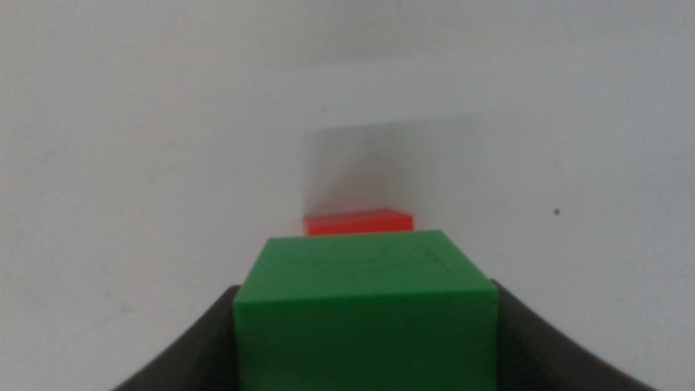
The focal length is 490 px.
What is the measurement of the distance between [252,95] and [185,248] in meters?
0.090

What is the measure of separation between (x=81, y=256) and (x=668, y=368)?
354 mm

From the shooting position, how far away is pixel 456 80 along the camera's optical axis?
286 millimetres

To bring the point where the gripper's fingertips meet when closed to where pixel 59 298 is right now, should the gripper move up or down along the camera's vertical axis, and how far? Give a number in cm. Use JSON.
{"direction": "down", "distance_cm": 2.2}

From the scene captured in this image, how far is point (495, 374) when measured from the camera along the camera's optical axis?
10.2 centimetres

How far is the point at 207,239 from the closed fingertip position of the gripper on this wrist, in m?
0.167

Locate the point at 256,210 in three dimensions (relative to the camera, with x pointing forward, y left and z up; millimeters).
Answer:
(270, 49, -8)

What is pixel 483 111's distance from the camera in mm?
288

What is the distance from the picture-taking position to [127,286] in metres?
0.261

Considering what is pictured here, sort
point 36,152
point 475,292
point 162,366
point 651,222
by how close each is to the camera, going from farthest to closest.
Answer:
point 651,222 > point 36,152 > point 475,292 > point 162,366

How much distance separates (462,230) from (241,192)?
12.8 cm

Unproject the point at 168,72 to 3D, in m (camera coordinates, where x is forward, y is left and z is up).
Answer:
(0.261, 0.094, 0.065)

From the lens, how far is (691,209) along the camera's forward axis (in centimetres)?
31.0

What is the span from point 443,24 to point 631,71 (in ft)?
0.398

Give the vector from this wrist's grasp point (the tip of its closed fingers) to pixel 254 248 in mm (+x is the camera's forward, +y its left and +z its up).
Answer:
(151, 55, 2)

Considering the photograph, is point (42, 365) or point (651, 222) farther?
point (651, 222)

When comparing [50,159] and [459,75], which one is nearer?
[50,159]

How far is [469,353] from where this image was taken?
10.2 cm

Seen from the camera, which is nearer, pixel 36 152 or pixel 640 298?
pixel 36 152

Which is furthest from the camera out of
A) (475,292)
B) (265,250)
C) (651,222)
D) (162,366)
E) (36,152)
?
(651,222)

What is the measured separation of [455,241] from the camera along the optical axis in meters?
0.287

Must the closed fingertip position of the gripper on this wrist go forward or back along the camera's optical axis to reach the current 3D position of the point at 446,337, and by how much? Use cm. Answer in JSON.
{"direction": "back", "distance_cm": 1.8}

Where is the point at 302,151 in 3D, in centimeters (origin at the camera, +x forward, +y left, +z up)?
(27.2, 2.5, 2.5)

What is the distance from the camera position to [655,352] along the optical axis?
309 millimetres

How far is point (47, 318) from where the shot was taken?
0.256 m

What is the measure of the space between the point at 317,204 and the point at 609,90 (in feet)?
0.625
